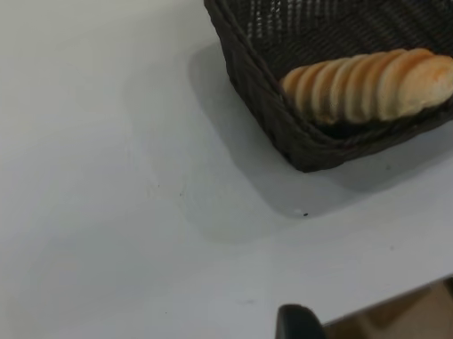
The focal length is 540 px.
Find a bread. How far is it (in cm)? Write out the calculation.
Position in the image: (372, 84)
Opposite edges: (366, 54), (376, 120)
Span in the image = sqrt((376 - 366)**2 + (120 - 54)**2) = 67 px
Real span ~ 4.9 cm
Distance = focal length * real span / span in the image = 540 * 4.9 / 67 = 39.5 cm
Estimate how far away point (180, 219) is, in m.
0.46
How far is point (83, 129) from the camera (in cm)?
49.1
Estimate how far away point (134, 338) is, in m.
0.42
